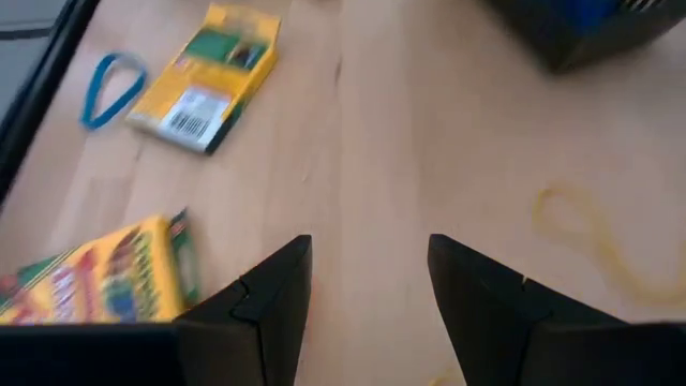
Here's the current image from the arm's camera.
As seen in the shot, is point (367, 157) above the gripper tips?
Yes
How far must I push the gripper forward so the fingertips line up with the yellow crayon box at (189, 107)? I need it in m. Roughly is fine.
About 0.15 m
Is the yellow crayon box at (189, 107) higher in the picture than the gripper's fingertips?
Yes
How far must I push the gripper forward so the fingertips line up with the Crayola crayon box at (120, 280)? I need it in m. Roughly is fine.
About 0.06 m
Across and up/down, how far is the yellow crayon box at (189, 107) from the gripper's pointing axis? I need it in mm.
116 mm to the left / 25 mm up
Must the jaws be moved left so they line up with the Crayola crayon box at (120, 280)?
Yes
